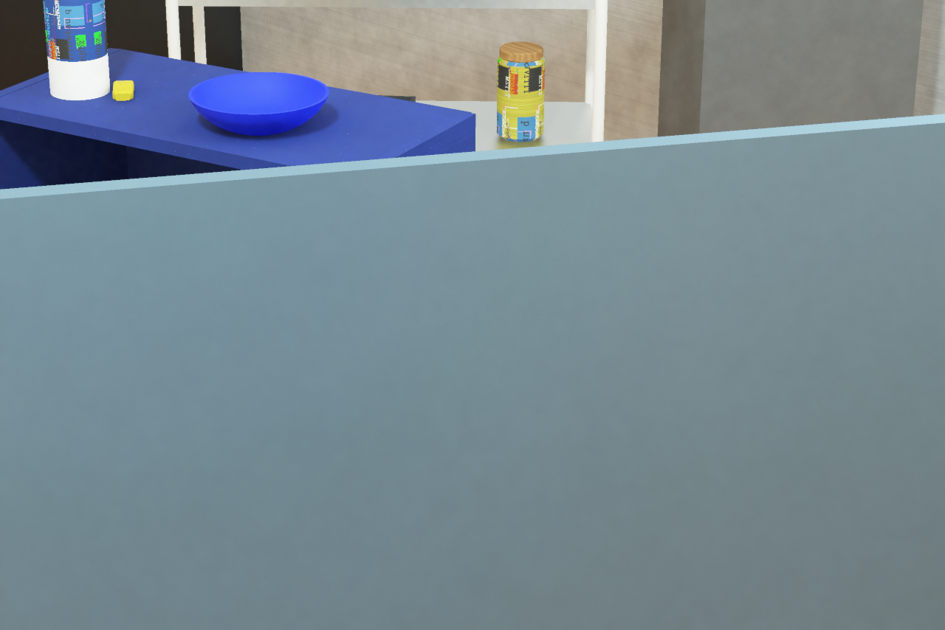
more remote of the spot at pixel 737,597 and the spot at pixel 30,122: the spot at pixel 30,122
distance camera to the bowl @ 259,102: 2.10 m
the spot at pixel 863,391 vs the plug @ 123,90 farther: the plug @ 123,90
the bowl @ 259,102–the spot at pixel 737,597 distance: 0.70 m
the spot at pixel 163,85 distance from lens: 2.18 m
